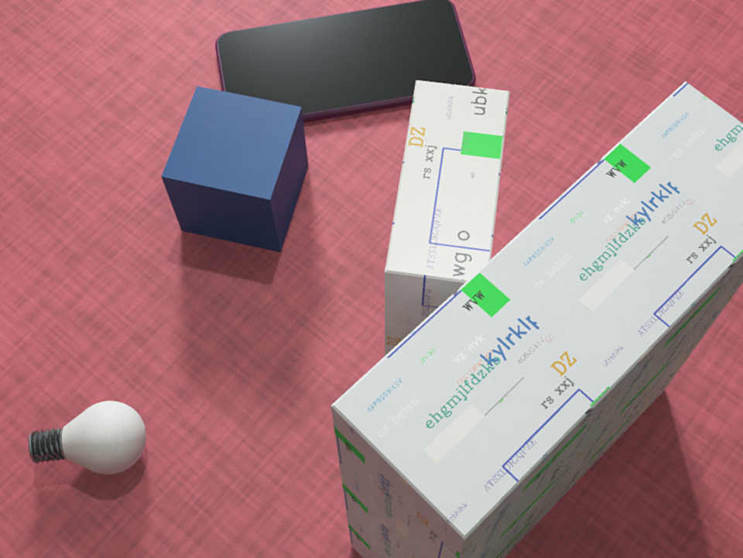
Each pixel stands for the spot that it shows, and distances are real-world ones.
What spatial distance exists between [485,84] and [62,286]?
0.924ft

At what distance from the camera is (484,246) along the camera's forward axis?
1.284 ft

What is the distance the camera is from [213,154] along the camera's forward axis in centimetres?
54.6

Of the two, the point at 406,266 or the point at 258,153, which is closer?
the point at 406,266

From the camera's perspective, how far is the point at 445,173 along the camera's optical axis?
1.332 feet

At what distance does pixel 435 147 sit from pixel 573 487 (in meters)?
0.211

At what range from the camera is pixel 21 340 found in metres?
0.565

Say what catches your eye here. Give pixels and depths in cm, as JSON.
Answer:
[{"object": "phone", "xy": [347, 58], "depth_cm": 63.7}]

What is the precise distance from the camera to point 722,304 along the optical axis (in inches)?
16.85

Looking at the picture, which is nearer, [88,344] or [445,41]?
[88,344]

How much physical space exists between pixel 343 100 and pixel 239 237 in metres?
0.110

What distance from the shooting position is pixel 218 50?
2.102 ft

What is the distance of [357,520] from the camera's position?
0.441 m

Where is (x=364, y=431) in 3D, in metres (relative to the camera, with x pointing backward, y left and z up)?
(-0.316, 0.002, -0.047)

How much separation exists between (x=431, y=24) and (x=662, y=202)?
1.089 ft

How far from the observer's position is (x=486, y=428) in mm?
316

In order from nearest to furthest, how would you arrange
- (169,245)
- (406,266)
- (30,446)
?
(406,266)
(30,446)
(169,245)

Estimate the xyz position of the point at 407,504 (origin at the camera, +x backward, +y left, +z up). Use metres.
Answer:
(-0.333, -0.012, -0.073)
